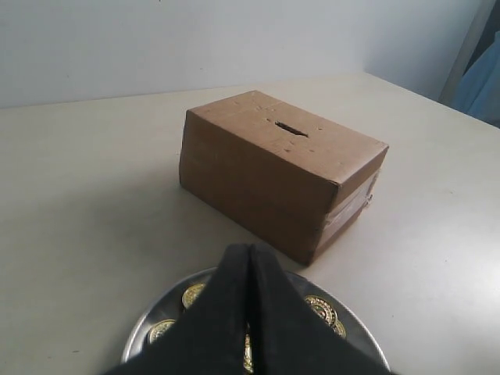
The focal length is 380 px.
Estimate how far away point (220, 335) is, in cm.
7.0
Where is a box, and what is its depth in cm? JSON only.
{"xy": [258, 183], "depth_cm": 40.3}
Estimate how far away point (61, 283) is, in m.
0.34
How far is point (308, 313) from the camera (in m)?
0.08
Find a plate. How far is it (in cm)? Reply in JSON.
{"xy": [148, 323], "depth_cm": 29.9}
